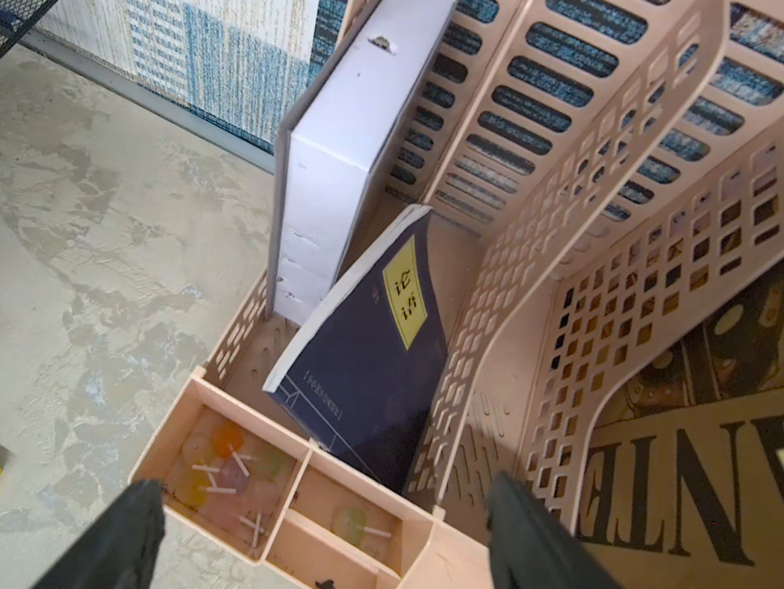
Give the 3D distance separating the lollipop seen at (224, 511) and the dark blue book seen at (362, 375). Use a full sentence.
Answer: The 3D distance between the lollipop seen at (224, 511) and the dark blue book seen at (362, 375) comes to 14.0 cm.
